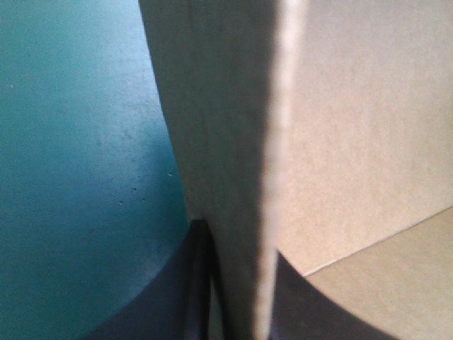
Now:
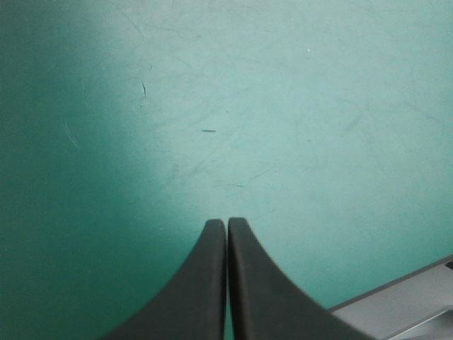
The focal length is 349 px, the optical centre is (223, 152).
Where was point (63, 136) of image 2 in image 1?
out of view
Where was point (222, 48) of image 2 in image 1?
out of view
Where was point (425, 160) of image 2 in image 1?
out of view
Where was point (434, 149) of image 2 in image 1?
out of view
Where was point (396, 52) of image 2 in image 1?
out of view
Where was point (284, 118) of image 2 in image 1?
out of view
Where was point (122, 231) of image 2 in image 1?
out of view
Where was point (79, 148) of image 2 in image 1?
out of view
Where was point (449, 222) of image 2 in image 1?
out of view
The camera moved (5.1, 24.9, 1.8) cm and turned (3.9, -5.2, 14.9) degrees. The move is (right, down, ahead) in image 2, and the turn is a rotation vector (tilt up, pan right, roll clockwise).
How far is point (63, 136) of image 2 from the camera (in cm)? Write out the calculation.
In image 1: out of view, so can't triangulate
Estimated depth ≈ 21.5 cm
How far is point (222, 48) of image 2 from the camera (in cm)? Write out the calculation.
In image 1: out of view, so can't triangulate
Estimated depth ≈ 24.2 cm
